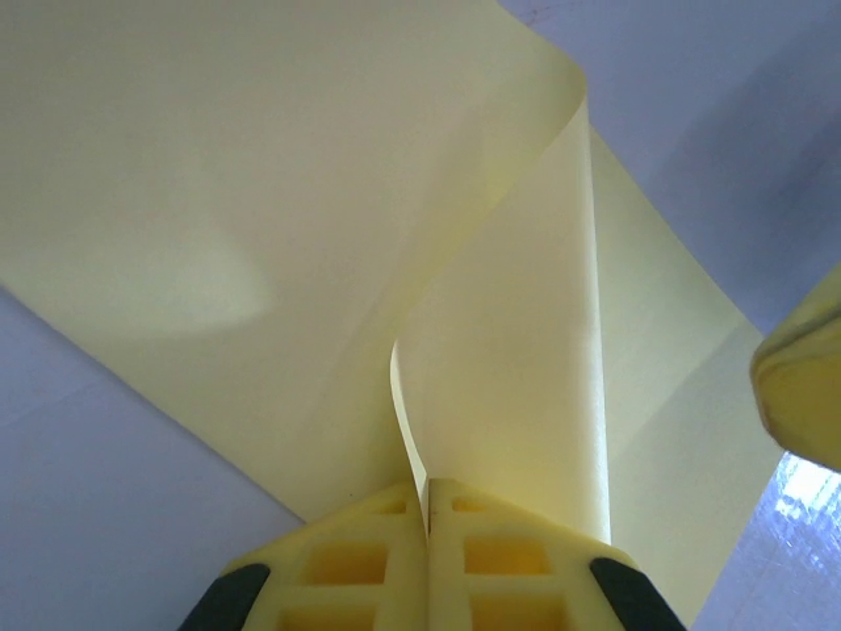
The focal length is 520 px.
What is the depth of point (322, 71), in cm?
9.2
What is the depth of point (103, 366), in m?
0.08
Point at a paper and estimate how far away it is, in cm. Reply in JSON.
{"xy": [246, 184], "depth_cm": 8.7}
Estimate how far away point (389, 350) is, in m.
0.09
